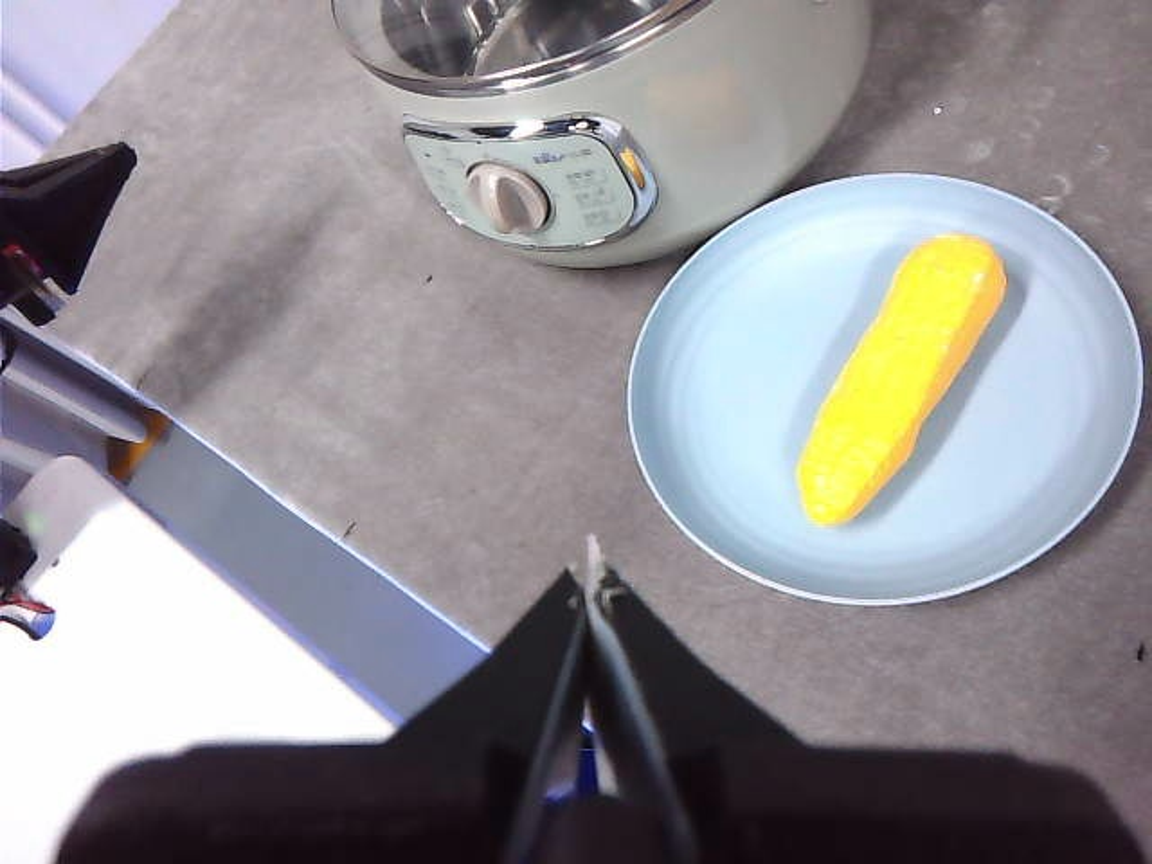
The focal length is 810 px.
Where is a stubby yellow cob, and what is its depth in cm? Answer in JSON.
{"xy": [945, 292], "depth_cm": 32.0}
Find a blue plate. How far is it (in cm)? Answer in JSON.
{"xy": [749, 333], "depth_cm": 38.4}
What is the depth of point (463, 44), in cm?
44.0
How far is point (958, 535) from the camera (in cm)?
31.0
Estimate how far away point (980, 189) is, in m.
0.35
